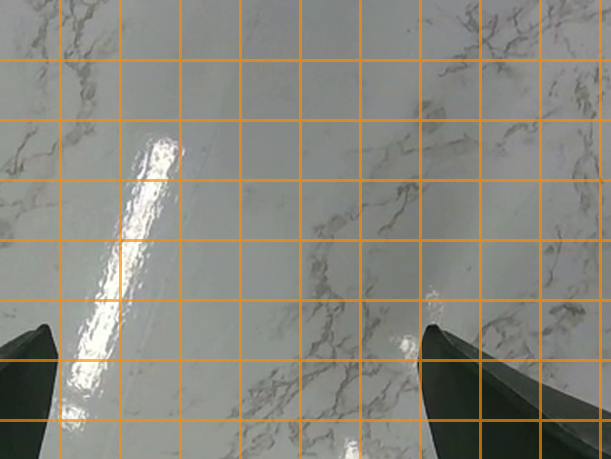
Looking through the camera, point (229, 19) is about 27.5 centimetres away.
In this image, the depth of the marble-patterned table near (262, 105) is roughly 27.5 centimetres.
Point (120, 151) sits 28.1 centimetres from the camera.
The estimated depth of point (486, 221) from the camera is 27.1 centimetres.
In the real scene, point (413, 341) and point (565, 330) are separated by 6.0 centimetres, point to point.
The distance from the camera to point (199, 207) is 28.0 centimetres.
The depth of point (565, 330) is 27.1 centimetres.
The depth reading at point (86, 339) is 28.6 centimetres.
